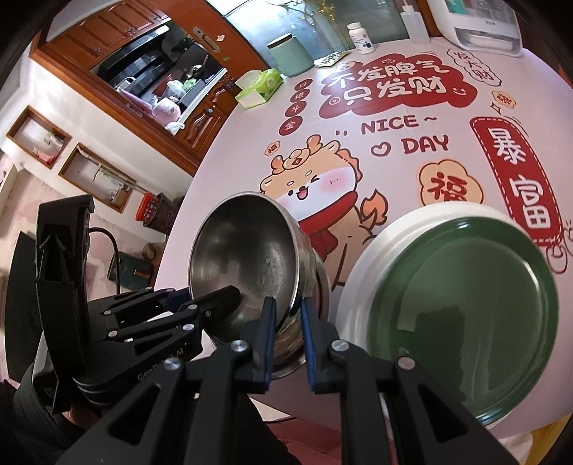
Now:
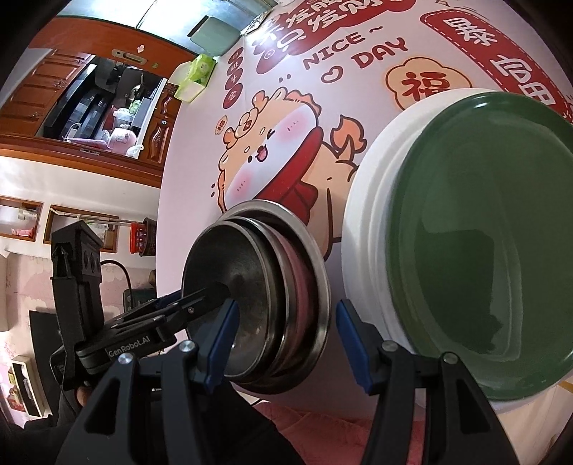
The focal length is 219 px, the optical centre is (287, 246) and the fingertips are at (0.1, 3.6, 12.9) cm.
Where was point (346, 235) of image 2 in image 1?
[348, 284]
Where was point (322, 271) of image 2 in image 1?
[329, 299]
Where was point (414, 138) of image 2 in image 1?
[418, 233]
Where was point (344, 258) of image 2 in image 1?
[342, 299]
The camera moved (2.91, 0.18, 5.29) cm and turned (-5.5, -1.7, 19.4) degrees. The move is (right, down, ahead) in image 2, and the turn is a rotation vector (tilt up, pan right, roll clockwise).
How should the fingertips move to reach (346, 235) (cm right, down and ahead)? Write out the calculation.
Same point in image 1: (348, 284)
Lens distortion: too large to triangulate
Depth by eye ≈ 14.7 cm
Right of the camera = (x − centre x) × depth ÷ focal length = (346 − 287) × 14.7 ÷ 219 = 4.0 cm
Down from the camera = (y − centre y) × depth ÷ focal length = (235 − 246) × 14.7 ÷ 219 = -0.7 cm
From the fingertips = (right, down, depth) − fingertips = (4.0, -0.7, 14.7) − (0.1, 3.6, 12.9) = (3.9, -4.3, 1.8) cm
Is that point where the fingertips would close? no
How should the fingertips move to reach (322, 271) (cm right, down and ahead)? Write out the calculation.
Same point in image 1: (329, 299)
Lens distortion: small
Corrected for the turn = (329, 299) rotated by (5.5, 1.7, -19.4) degrees = (347, 260)
Parallax in x = 347 − 322 = 25 px
Pixels from centre = 347 − 287 = 60 px
Depth = (focal length × move right − pixels from centre × move ahead) ÷ parallax = (219 × 2.91 − 60 × 5.29) ÷ 25 = (637.29 − 317.4) ÷ 25 = 319.89 ÷ 25 = 12.8 cm
Right of the camera = (x − centre x) × depth ÷ focal length = (322 − 287) × 12.8 ÷ 219 = 2.0 cm
Down from the camera = (y − centre y) × depth ÷ focal length = (271 − 246) × 12.8 ÷ 219 = 1.5 cm
From the fingertips = (right, down, depth) − fingertips = (2.0, 1.5, 12.8) − (0.1, 3.6, 12.9) = (1.9, -2.1, -0.1) cm
Is that point where the fingertips would close? no
